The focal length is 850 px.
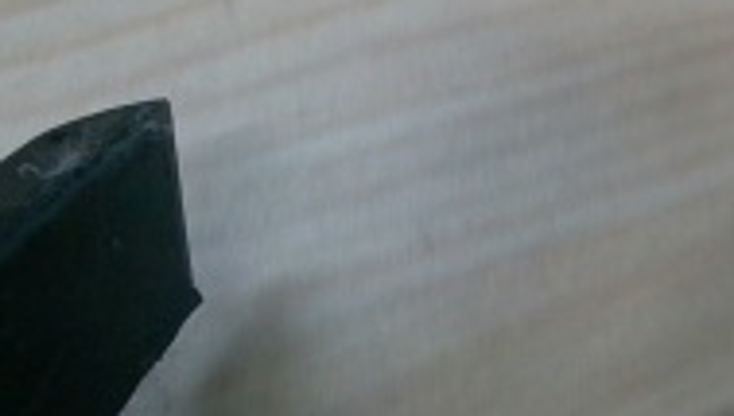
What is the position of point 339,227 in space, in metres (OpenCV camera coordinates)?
(-0.003, 0.002, 0.114)

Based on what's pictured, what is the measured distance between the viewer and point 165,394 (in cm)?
10.9

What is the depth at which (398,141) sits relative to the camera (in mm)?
118

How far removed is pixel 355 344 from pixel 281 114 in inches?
1.34

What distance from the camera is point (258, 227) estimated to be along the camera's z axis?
0.12m

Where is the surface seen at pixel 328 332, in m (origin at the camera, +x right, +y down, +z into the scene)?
(-0.004, 0.015, 0.109)

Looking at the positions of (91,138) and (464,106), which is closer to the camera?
(91,138)

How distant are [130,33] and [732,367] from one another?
0.314 ft

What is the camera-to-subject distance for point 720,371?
0.10 metres

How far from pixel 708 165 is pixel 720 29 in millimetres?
23

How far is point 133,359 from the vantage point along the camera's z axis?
0.273 ft

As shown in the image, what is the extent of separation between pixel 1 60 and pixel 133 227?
0.06 metres

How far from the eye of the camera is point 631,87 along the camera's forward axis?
0.12 m

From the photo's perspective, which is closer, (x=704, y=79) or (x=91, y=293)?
(x=91, y=293)

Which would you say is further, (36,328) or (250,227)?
(250,227)

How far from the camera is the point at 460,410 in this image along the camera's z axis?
0.10m

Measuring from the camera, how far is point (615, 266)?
10.7 cm

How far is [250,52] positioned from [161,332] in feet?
0.17

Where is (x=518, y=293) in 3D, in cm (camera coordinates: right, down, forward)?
(1.9, 1.1, 10.8)

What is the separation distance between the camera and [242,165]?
4.69 inches

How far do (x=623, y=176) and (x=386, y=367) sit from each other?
0.131 ft
